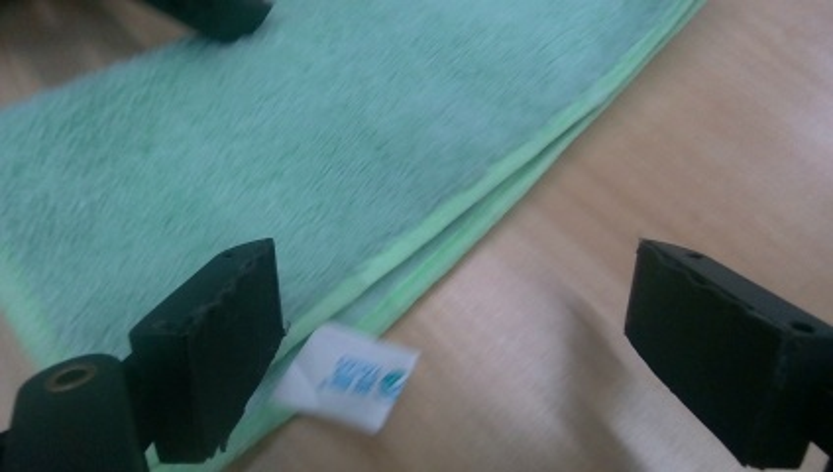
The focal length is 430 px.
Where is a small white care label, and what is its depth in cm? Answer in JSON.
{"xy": [344, 378], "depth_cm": 10.9}
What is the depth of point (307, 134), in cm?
13.6
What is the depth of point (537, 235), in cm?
12.6
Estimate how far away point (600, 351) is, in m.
0.111
